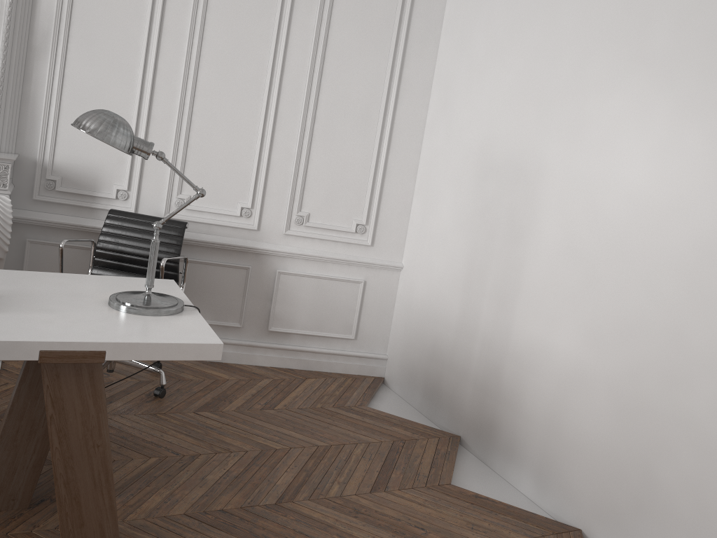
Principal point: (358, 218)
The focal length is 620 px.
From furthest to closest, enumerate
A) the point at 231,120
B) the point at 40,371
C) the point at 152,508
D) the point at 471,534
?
the point at 231,120, the point at 471,534, the point at 152,508, the point at 40,371

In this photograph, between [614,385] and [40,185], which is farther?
[40,185]

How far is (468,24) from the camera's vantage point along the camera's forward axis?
3822 millimetres

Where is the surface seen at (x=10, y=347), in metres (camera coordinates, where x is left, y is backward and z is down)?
(0.99, -1.76, 0.37)

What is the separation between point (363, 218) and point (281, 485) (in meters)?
1.89

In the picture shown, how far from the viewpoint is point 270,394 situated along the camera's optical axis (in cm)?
362

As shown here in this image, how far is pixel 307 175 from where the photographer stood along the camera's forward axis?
13.2ft

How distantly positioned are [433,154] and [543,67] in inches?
39.4

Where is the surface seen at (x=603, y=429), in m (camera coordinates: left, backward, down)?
(-1.04, -2.64, 0.90)

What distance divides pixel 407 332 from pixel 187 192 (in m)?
1.68

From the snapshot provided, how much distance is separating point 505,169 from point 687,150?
106 centimetres

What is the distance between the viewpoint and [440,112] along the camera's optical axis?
13.1 ft

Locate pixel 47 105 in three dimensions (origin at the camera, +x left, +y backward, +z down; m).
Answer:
(1.84, -3.67, -0.67)

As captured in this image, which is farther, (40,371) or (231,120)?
(231,120)

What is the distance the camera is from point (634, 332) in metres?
2.56

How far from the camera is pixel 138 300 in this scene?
2257 millimetres

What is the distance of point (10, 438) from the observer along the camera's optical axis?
2153mm

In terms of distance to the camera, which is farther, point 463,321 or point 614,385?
point 463,321

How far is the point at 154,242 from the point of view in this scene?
90.2 inches

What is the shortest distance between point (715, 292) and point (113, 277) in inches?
94.8

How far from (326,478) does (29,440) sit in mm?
1232

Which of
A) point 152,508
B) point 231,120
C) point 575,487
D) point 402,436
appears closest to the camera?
point 152,508

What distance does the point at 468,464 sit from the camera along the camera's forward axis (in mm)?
3227
